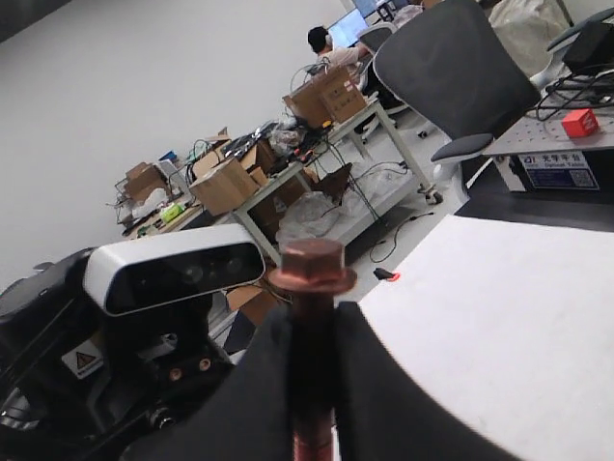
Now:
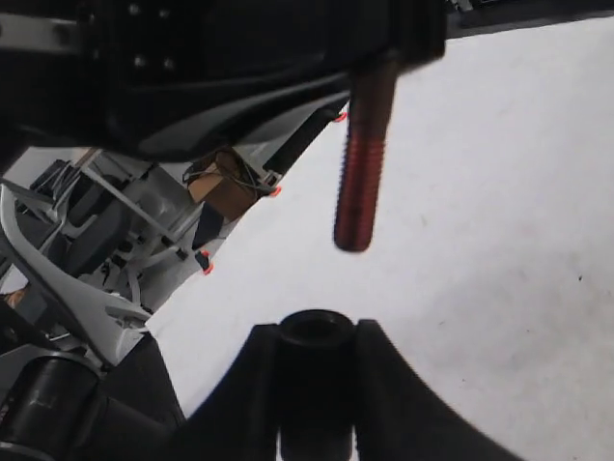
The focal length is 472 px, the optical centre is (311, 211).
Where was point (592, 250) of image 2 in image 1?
out of view
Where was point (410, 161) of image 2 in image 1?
[461, 348]
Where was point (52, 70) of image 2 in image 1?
moved
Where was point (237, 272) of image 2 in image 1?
hidden
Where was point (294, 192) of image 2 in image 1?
hidden
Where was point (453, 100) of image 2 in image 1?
[505, 290]
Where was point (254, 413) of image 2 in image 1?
on the gripper
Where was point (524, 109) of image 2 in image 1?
[578, 317]
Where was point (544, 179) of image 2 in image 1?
[602, 404]
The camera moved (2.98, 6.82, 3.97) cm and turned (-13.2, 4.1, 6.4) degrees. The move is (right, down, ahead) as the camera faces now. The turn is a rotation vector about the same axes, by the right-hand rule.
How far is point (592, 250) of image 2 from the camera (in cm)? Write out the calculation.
Same point in image 1: out of view, so can't triangulate
Depth by eye ≈ 32.6 cm
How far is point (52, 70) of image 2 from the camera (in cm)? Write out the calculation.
Same point in image 1: it moved, so can't triangulate
Depth by eye ≈ 13.6 cm
